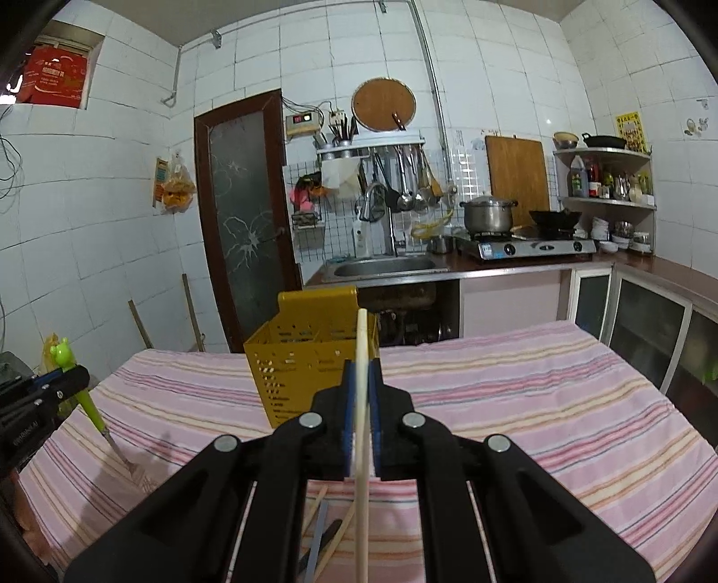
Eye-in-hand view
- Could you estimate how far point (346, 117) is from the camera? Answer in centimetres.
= 134.2
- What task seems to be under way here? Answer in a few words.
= Putting utensils into a yellow holder
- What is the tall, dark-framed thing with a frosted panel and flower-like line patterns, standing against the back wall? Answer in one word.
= Door
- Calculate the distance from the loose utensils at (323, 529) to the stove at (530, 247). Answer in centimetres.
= 122.8
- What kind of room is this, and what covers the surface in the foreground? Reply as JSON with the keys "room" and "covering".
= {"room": "kitchen", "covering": "pink striped tablecloth"}
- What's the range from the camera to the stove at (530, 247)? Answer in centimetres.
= 103.5
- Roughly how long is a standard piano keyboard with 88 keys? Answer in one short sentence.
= A standard 88-key piano keyboard is about 1.2 metres long.
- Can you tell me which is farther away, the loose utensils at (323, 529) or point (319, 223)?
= point (319, 223)
